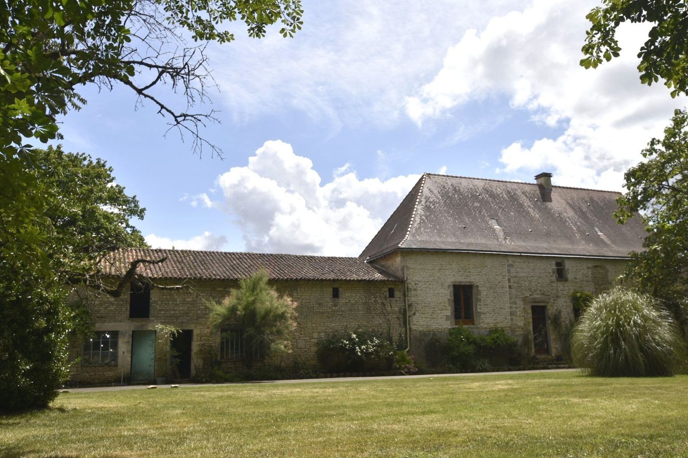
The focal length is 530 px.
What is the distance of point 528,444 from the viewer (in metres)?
5.01

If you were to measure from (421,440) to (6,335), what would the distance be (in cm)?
633

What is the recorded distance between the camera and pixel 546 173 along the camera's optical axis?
27.2 m

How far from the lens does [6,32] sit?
4138mm

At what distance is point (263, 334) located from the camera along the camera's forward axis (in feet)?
55.5

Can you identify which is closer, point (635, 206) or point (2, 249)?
point (2, 249)

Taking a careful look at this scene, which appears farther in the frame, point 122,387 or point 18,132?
point 122,387

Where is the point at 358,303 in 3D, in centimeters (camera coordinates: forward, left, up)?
(1970, -55, -278)

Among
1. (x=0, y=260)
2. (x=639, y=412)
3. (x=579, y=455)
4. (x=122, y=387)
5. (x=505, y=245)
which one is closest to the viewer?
(x=579, y=455)

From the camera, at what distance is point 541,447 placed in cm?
485

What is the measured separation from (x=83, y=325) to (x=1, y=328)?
752cm

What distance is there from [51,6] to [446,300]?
18.7m

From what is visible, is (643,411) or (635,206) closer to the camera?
(643,411)

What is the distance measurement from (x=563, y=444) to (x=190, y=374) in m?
14.6

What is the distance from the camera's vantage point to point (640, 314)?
43.4 feet

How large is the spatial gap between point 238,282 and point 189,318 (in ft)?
6.43

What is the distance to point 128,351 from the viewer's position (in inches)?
658

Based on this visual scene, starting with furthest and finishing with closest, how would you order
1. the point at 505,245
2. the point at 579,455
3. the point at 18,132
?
the point at 505,245 > the point at 579,455 > the point at 18,132

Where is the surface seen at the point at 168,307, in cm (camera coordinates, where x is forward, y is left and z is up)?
(1734, 570, -255)

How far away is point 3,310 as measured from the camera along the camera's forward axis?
7848mm

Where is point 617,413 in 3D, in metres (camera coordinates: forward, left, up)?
(6.81, -3.50, -2.37)

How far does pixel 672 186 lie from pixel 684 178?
1.32 feet

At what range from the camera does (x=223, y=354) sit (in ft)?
58.0
